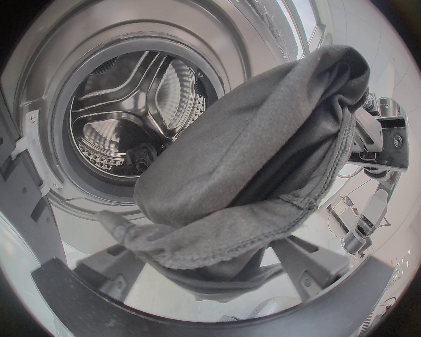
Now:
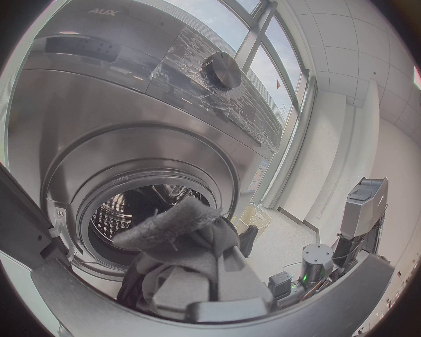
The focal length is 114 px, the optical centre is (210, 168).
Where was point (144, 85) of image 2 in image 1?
out of view
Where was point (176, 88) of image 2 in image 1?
out of view
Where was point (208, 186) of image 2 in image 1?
[219, 75]
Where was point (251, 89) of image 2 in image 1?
out of view
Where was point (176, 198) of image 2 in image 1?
[175, 130]
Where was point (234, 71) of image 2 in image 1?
out of view
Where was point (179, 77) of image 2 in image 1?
out of view
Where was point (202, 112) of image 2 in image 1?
out of view
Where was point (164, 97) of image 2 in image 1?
out of view
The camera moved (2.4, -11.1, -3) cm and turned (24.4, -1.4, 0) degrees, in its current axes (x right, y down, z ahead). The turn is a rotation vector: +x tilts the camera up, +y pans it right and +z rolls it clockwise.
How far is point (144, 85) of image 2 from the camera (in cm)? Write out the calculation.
Same point in image 1: out of view, so can't triangulate
Depth by eye ~ 9.6 cm
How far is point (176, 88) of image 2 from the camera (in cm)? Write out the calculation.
Same point in image 1: out of view, so can't triangulate
Depth by eye ~ 11.6 cm
